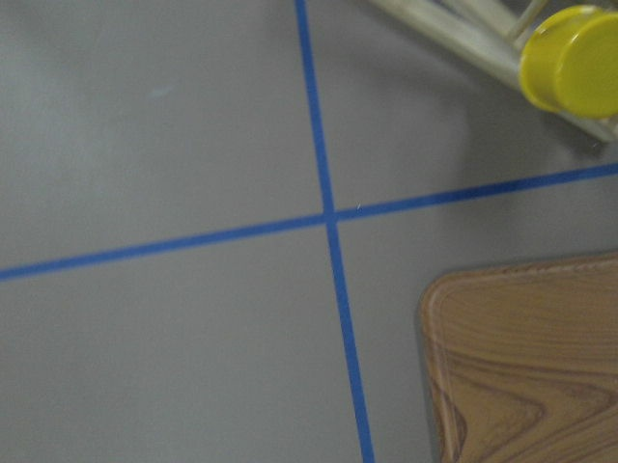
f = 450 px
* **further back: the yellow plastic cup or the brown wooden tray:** the brown wooden tray
